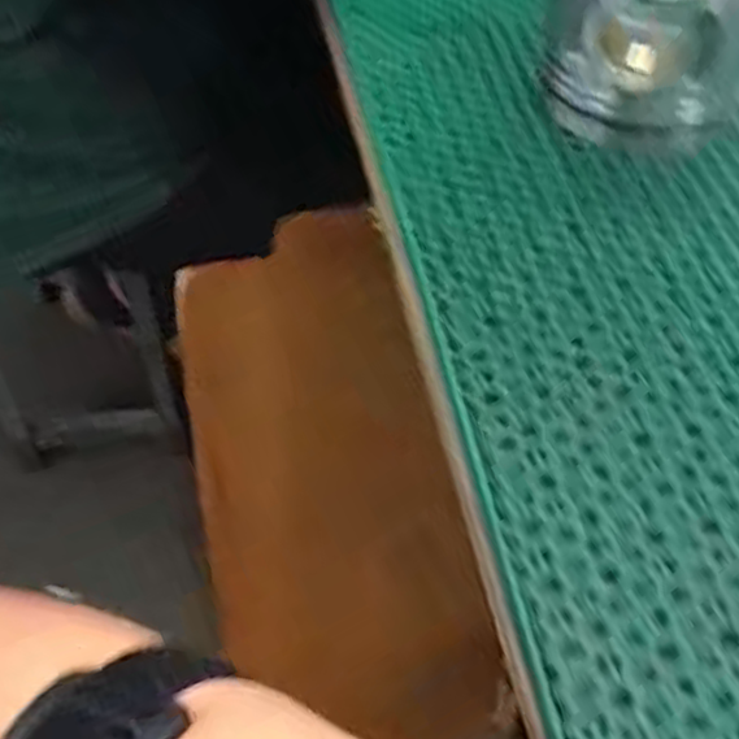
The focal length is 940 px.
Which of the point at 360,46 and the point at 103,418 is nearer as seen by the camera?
the point at 360,46

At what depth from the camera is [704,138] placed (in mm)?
466

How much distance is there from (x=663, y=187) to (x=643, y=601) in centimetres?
22.3

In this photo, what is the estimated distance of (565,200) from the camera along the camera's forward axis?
44.7 cm

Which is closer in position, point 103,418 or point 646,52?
point 646,52

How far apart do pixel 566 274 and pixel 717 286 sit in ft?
0.221

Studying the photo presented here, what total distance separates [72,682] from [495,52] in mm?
419

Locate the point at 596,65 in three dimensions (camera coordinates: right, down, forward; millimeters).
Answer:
(112, -150, 451)

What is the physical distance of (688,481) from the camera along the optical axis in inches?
13.37

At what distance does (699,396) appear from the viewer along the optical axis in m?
0.367

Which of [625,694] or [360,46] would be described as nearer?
[625,694]

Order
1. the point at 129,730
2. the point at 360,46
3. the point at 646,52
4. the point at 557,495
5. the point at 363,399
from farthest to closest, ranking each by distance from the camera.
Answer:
the point at 363,399 → the point at 360,46 → the point at 646,52 → the point at 557,495 → the point at 129,730

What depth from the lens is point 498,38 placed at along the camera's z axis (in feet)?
1.727

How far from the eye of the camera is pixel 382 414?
3.478 ft

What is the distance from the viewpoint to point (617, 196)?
447mm

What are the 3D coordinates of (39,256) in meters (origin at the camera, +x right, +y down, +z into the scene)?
(-0.308, -0.106, 0.902)

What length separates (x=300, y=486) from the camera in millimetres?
1099

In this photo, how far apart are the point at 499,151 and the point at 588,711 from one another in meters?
0.292

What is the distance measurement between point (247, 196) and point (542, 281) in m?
0.857

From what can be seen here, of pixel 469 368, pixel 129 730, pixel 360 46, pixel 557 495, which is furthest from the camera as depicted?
pixel 360 46

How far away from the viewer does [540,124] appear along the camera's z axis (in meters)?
0.492

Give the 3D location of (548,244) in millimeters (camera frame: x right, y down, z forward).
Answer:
(83, -58, 427)

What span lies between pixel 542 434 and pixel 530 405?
0.015m
